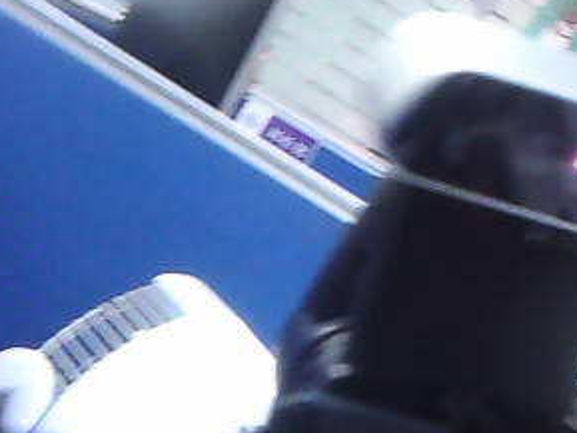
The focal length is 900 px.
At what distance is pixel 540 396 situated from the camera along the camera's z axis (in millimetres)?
175

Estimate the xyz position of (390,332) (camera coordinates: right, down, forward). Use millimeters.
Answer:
(20, 22, 174)

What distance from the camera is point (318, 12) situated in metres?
2.032

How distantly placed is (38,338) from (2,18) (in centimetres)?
26.8

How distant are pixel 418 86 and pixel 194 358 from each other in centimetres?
49.0

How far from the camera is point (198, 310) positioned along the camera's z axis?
653mm

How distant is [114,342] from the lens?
61.2cm

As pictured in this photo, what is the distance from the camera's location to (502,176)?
15.0 centimetres

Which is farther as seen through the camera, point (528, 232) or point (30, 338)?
point (30, 338)

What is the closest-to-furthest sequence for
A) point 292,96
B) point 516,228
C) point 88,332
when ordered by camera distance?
1. point 516,228
2. point 88,332
3. point 292,96

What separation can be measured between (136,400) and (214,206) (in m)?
0.224

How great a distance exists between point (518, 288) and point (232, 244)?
60.8 cm

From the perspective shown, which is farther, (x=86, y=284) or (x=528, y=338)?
(x=86, y=284)

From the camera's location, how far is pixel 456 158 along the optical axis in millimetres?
150

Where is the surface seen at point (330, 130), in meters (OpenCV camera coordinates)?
(0.093, -0.192, 2.026)

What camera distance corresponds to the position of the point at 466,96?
14.4 cm

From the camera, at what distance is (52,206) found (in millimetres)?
792

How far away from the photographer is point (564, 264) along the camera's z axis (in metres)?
0.169

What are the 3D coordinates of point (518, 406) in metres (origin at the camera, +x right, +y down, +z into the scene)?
(0.045, 0.038, 0.175)

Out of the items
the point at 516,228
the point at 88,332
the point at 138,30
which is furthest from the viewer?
the point at 138,30

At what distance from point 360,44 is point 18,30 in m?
1.299

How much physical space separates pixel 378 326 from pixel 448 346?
0.56 inches

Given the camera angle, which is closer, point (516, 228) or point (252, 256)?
point (516, 228)
